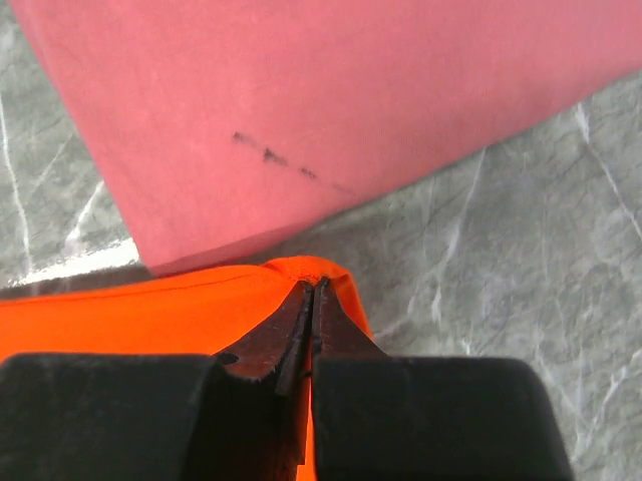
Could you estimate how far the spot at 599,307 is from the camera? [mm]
248 mm.
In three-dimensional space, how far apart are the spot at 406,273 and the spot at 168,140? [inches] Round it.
6 in.
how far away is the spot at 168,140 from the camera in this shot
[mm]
155 mm.
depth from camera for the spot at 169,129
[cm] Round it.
15 cm.
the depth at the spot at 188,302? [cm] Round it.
22 cm.
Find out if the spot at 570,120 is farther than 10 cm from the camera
Yes.
